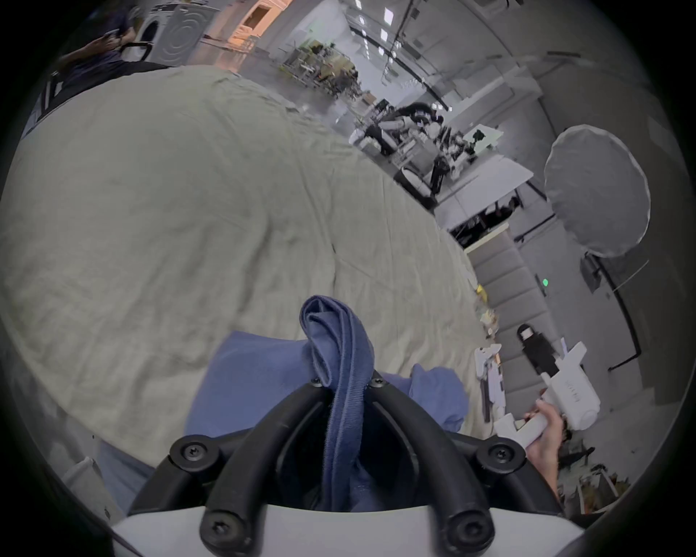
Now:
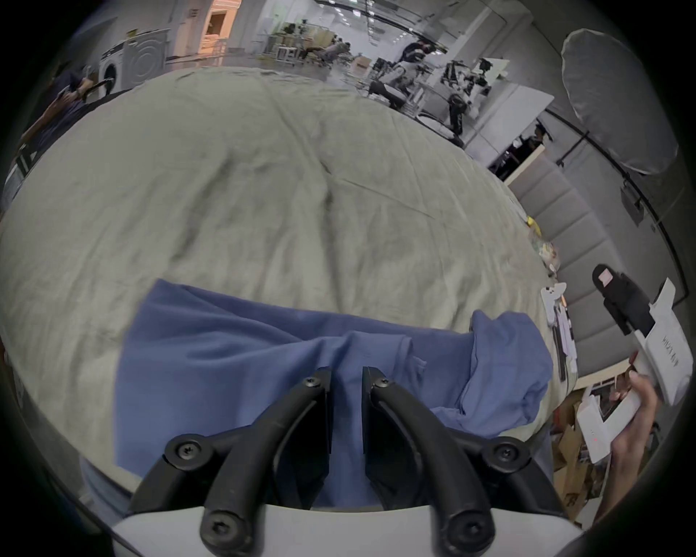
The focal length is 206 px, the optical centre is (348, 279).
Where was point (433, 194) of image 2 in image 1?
[401, 271]
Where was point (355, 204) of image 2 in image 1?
[350, 283]
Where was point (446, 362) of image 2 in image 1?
hidden
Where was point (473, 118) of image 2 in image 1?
[453, 180]
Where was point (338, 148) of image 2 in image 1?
[342, 226]
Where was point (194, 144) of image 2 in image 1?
[237, 195]
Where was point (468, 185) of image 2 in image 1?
[430, 258]
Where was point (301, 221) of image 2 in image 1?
[318, 294]
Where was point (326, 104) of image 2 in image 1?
[335, 168]
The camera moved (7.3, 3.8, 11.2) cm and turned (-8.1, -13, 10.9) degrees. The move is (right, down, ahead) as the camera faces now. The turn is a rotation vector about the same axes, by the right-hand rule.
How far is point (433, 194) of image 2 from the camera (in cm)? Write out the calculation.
Match in image 1: (401, 271)
Lens distortion: too large to triangulate
Depth ≈ 35.6 cm
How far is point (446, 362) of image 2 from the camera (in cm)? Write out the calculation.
Match in image 1: hidden, so can't triangulate
Depth ≈ 17.9 cm
